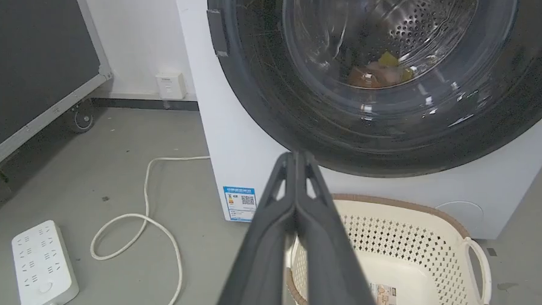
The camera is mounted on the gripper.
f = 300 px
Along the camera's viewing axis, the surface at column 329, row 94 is 48.7 cm out.
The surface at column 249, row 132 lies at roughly 53.9 cm from the camera.
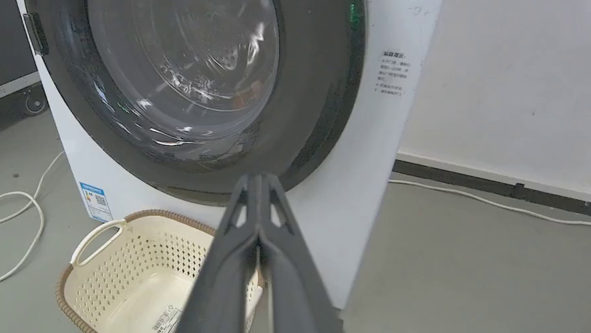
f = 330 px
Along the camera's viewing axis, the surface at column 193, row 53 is 46.2 cm out.
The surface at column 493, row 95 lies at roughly 86.5 cm from the camera.
